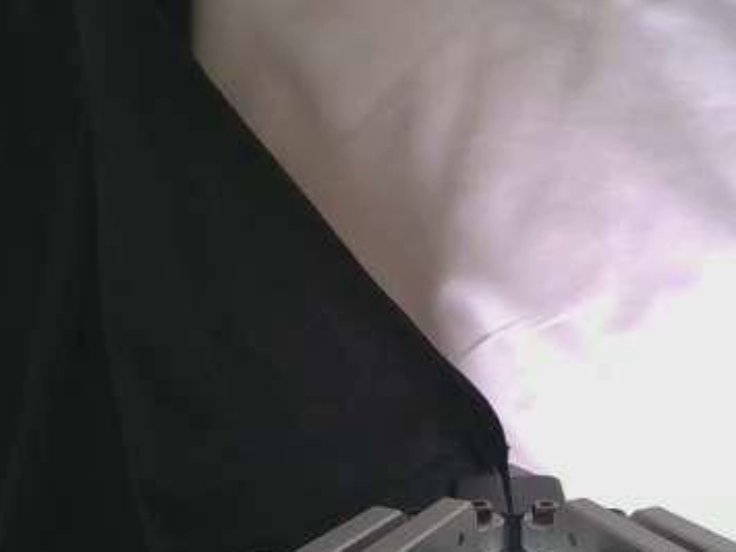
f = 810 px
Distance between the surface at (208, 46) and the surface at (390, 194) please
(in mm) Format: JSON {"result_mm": 100}
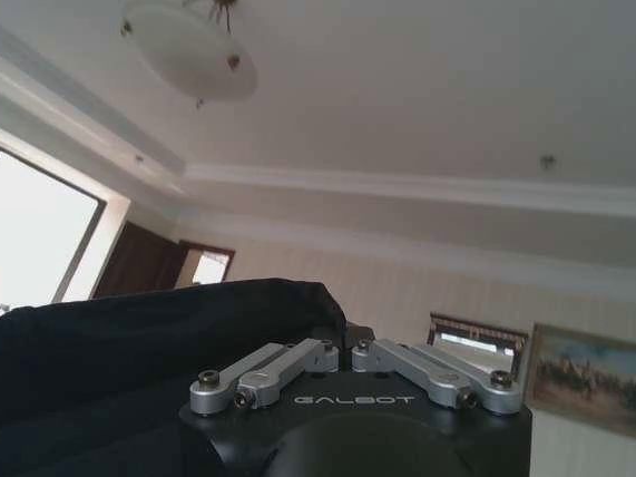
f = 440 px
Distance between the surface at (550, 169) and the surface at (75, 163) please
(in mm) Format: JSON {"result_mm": 4151}
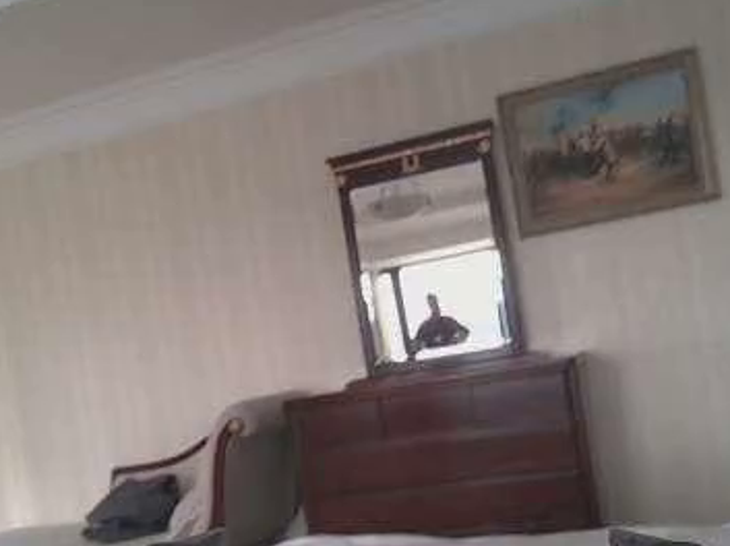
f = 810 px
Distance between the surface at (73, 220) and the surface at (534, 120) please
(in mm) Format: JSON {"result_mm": 2332}
